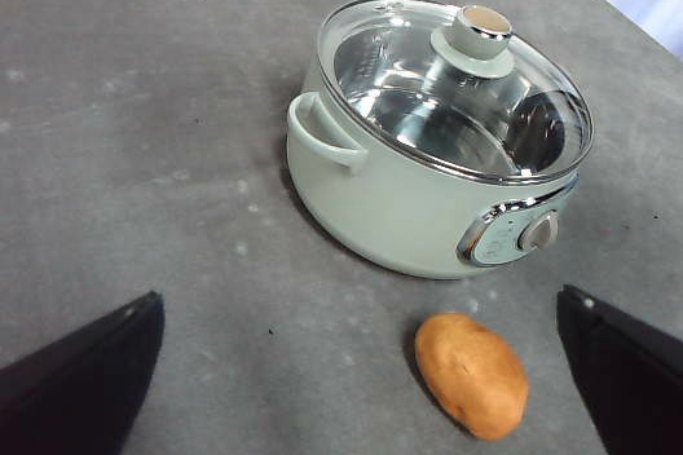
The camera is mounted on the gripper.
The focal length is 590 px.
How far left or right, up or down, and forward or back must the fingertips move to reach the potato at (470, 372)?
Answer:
Right 7.3 cm, down 18.3 cm, forward 21.3 cm
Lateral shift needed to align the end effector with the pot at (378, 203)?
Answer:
Right 1.3 cm
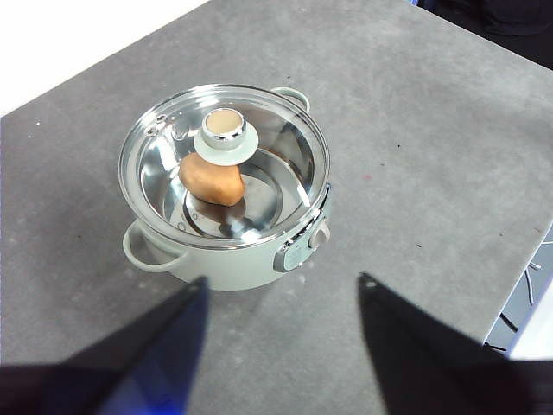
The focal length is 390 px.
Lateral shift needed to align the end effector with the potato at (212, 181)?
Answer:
Left 8.5 cm
